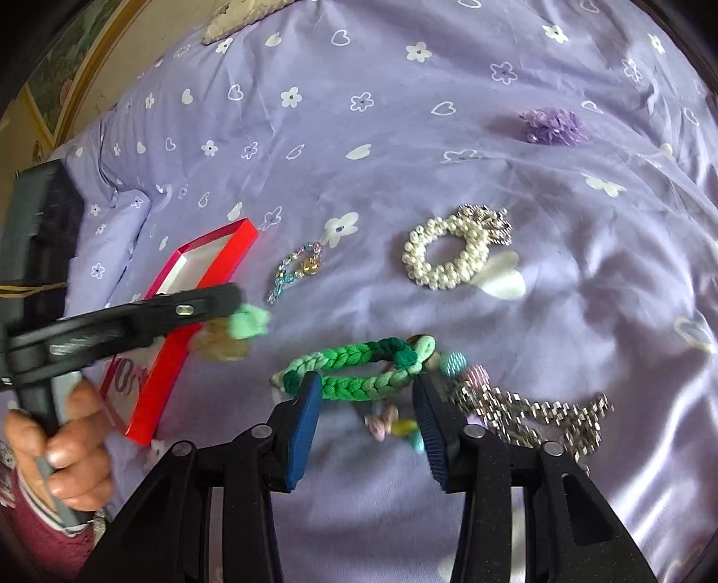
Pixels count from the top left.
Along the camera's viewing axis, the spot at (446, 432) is 0.076 metres out.
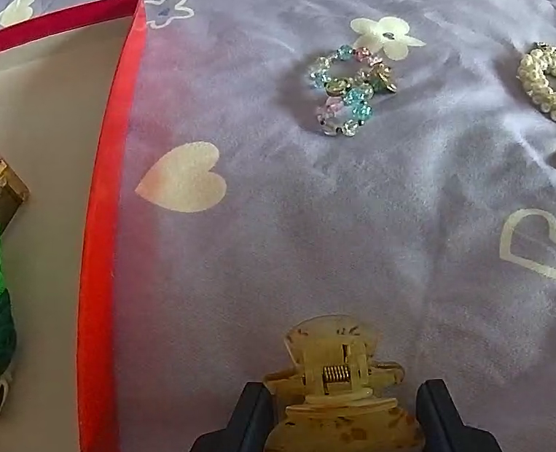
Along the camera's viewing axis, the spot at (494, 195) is 0.171 metres out.
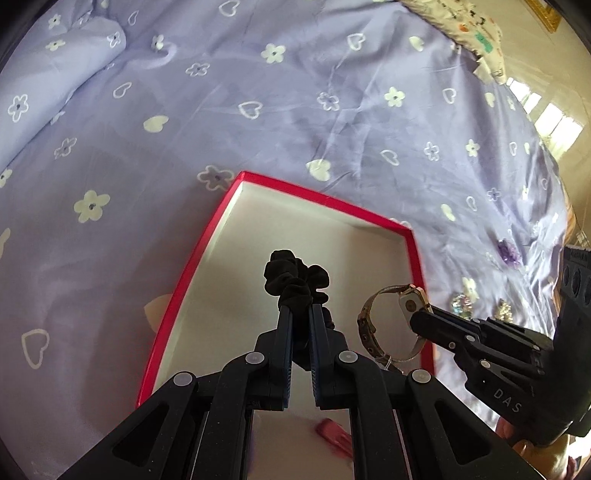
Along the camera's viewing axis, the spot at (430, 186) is 0.379 metres out.
